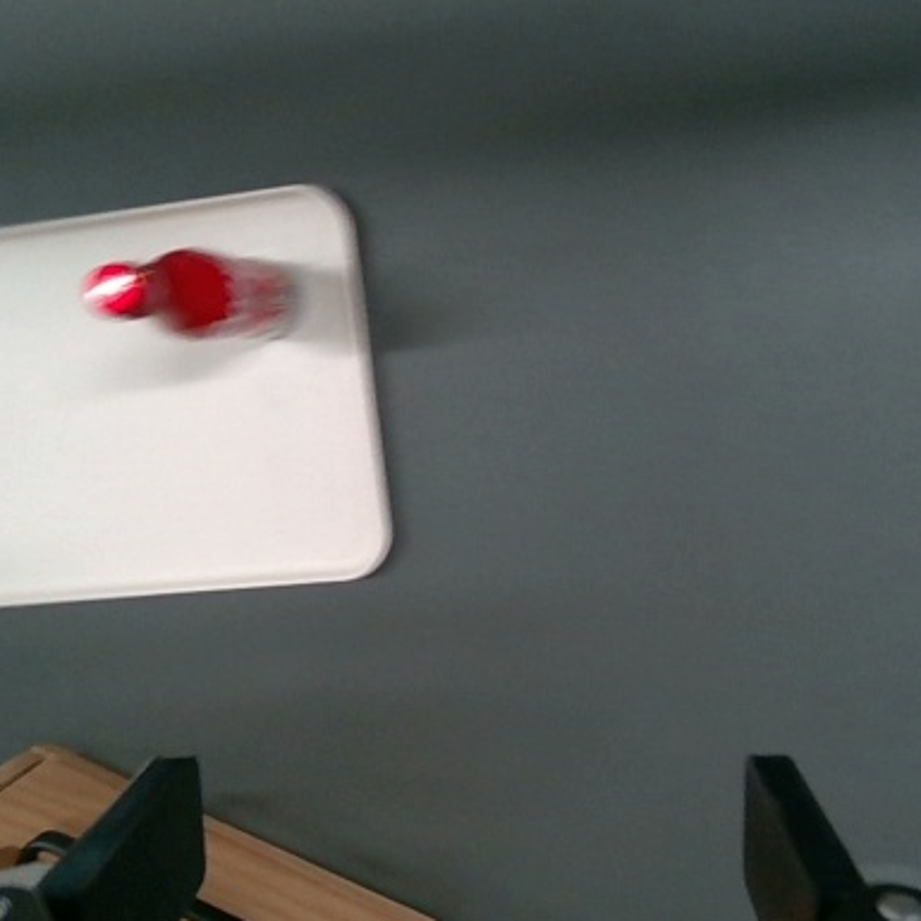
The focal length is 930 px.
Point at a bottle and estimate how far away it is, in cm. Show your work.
Pixel: (204, 295)
Opposite edges: (190, 249), (190, 336)
Size in the image = 336 - 249 = 87 px
Real size ≈ 4.7 cm
Distance = focal length · real size / size in the image = 930 · 4.7 / 87 = 50.2 cm
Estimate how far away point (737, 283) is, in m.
0.579
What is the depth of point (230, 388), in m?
0.628
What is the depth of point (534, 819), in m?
0.644
